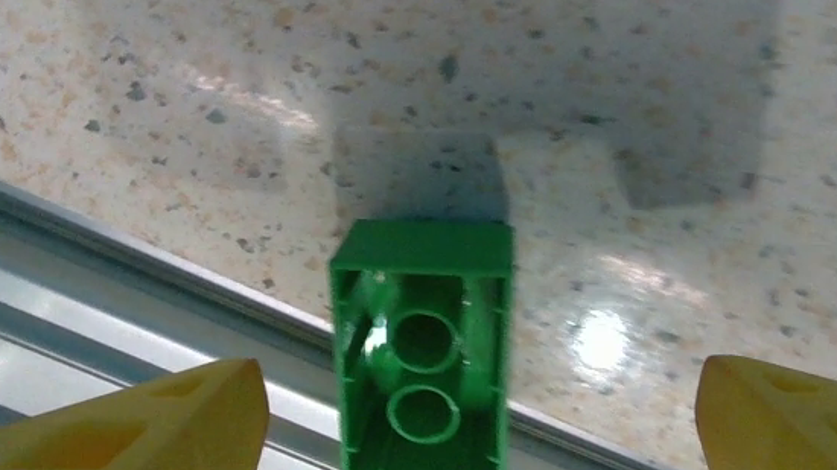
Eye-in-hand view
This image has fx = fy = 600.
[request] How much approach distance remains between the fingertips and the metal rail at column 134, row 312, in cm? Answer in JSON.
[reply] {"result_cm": 3.5}
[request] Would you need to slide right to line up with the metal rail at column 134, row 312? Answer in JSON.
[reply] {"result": false}
